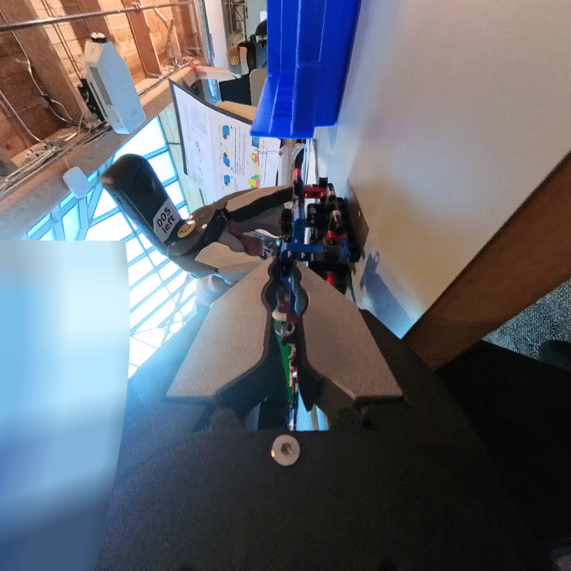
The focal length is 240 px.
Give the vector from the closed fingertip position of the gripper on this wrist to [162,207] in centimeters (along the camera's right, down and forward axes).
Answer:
(-12.7, -6.7, 9.5)

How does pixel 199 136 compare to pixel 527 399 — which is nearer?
pixel 527 399

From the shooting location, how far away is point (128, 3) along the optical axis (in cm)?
370.6

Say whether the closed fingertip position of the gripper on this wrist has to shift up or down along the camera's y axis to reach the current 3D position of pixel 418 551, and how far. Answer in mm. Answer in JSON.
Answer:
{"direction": "down", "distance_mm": 56}

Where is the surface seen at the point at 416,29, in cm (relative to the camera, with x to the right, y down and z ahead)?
(5.7, -11.1, 10.4)

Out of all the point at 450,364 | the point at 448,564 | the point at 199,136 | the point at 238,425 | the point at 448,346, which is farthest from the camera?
the point at 199,136

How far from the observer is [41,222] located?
13.827 ft

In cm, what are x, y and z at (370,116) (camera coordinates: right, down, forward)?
(5.7, -11.3, 16.1)

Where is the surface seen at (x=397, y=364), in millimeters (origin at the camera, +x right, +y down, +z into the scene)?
(34, 24, 73)

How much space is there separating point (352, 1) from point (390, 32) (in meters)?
0.126

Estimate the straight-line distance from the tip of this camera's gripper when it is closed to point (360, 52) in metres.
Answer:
0.186

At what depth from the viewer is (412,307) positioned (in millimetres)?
96

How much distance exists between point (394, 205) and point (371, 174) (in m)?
0.047

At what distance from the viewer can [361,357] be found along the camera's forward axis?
2.96 inches

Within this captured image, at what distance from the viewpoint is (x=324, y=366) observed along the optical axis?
0.072 metres

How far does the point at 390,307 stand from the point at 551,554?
0.478 ft

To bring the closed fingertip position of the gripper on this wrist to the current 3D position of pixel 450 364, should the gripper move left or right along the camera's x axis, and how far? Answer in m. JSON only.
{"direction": "right", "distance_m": 0.144}

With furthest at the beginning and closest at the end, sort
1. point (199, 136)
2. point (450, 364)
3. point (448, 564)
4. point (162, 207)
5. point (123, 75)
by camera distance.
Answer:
1. point (123, 75)
2. point (199, 136)
3. point (162, 207)
4. point (450, 364)
5. point (448, 564)

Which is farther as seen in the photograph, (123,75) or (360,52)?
(123,75)

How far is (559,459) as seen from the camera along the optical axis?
136 millimetres

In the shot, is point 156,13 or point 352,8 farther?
point 156,13

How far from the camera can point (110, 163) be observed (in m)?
4.359

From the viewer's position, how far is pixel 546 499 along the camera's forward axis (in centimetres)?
12.9

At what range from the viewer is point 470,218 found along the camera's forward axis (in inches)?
2.67

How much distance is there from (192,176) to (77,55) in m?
3.972

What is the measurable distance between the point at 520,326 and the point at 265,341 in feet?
3.297

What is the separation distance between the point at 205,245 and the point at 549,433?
0.298 meters
